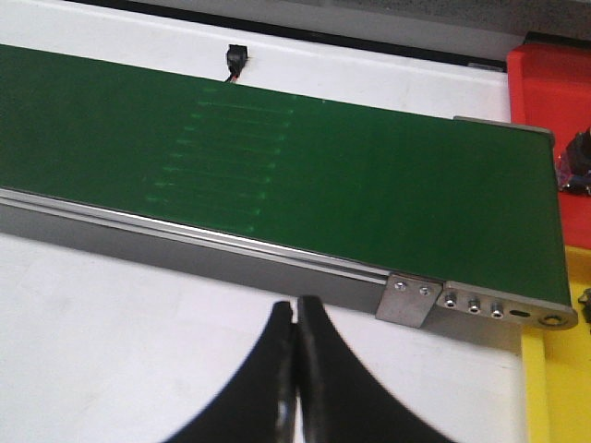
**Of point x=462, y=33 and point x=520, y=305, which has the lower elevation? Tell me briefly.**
It's point x=462, y=33.

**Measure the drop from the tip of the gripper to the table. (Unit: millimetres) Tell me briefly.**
The tips are 213 mm up.

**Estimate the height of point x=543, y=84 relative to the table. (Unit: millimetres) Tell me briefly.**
Its height is 0 mm.

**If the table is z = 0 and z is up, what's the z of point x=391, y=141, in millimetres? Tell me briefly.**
Its height is 70 mm.

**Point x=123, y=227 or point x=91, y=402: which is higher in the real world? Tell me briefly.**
It's point x=123, y=227.

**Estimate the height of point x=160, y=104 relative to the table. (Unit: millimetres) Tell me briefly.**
It's 71 mm up.

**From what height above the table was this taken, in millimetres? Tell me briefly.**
It's 326 mm up.

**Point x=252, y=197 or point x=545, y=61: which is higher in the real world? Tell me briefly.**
Point x=252, y=197 is higher.

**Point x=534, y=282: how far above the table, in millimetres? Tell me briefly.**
It's 69 mm up.

